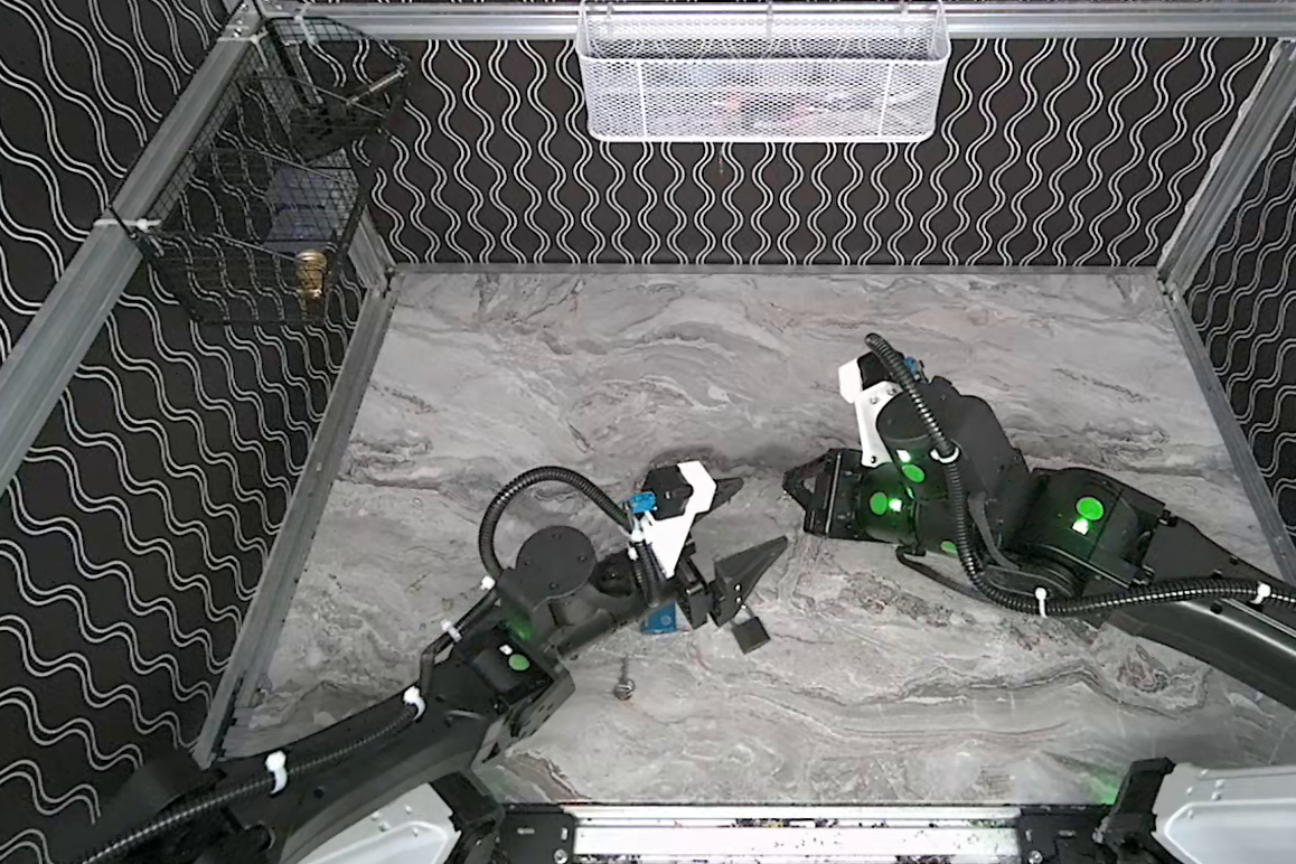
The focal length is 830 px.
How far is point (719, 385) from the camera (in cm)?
109.3
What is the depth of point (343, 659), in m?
0.873
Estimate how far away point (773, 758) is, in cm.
81.5
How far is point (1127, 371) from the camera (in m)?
1.114
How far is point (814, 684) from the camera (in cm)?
85.6
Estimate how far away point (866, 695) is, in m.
0.853
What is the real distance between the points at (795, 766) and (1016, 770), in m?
0.215
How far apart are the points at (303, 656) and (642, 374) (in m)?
0.498
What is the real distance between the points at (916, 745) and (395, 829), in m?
0.478
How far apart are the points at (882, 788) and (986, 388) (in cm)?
50.6
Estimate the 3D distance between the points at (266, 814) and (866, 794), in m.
0.534
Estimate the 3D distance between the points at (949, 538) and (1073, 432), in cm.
60.3
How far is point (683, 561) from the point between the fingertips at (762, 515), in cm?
10.4
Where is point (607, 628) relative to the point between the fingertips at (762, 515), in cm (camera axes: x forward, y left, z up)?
-7.5, 12.5, -7.5
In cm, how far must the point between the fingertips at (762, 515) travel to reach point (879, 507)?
16.6
